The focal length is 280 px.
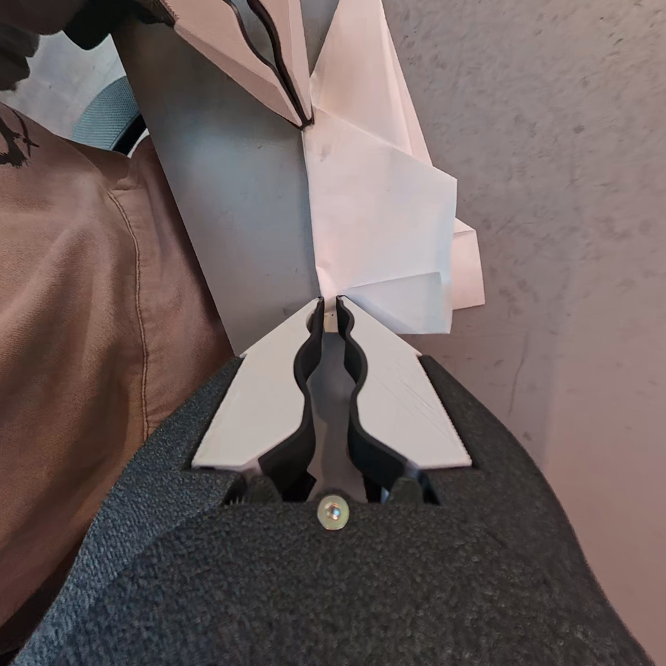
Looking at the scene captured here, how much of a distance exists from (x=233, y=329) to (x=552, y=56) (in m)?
0.204

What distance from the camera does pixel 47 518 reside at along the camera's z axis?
0.588 ft

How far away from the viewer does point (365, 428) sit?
0.072m

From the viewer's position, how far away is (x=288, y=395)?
8.2 cm

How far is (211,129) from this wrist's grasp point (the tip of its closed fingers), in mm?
159

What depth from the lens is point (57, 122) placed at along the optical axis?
5.375ft

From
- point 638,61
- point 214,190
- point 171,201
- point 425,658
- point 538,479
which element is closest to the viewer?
point 425,658

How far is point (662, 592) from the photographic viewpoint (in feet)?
0.331

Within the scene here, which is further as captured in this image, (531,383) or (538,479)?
(531,383)

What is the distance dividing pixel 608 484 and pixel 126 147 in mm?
536

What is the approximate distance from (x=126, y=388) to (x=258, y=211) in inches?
6.37

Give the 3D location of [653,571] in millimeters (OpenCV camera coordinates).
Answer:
(117, 87, 102)

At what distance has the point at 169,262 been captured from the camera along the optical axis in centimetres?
23.2

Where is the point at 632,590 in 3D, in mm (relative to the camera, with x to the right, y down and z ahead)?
(112, 96, 104)

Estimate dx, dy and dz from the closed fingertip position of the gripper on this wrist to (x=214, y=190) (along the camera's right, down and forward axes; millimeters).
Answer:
(-82, -84, 40)

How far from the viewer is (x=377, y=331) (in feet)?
0.361

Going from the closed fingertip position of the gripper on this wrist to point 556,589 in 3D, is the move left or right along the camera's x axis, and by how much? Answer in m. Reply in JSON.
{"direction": "right", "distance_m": 0.037}

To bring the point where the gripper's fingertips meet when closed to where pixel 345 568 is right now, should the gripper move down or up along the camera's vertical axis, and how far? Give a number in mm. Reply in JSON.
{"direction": "down", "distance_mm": 52}

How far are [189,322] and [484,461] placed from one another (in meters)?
0.222

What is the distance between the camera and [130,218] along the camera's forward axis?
0.243 metres

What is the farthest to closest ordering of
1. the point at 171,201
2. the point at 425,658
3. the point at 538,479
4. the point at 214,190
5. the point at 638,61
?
the point at 171,201 > the point at 214,190 > the point at 638,61 > the point at 538,479 > the point at 425,658

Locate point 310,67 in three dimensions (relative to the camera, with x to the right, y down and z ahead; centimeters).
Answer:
(-1.3, -15.4, 16.3)

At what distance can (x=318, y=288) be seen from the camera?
0.524 feet

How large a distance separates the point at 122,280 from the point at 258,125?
0.491 ft

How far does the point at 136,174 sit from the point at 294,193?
0.205 meters

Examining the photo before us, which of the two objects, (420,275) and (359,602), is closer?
(359,602)

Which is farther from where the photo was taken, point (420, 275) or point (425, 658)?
point (420, 275)
